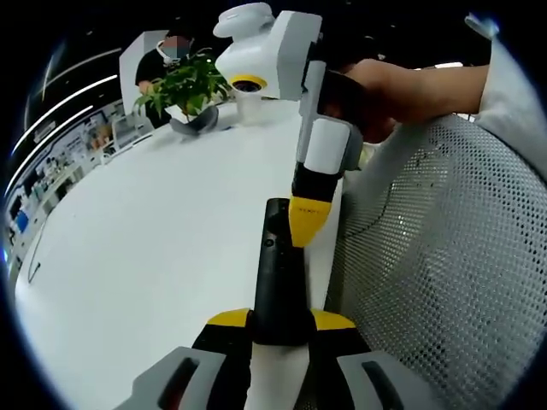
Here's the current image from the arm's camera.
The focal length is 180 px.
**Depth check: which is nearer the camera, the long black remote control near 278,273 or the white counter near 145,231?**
The long black remote control, it seems.

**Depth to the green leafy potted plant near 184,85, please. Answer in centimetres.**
Looks like 41 cm.

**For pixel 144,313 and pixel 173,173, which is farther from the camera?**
pixel 173,173

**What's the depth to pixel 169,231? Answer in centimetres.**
Close to 19 cm.

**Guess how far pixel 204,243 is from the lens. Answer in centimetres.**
Roughly 18 cm from the viewpoint.

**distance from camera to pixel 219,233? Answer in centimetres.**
Pixel 219,233 sits about 19 cm away.

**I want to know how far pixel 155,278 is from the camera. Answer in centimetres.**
It's 14 cm away.

